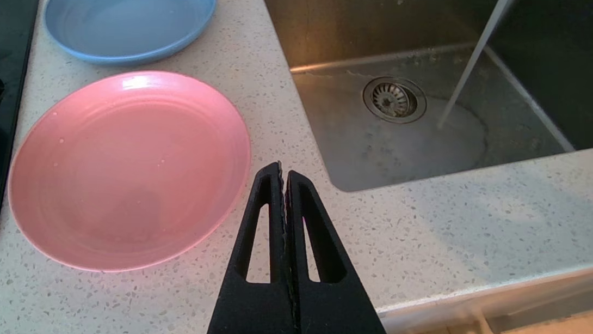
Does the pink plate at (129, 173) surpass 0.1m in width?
yep
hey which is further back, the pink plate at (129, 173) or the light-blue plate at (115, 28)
light-blue plate
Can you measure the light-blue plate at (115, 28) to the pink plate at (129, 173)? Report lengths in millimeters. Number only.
217
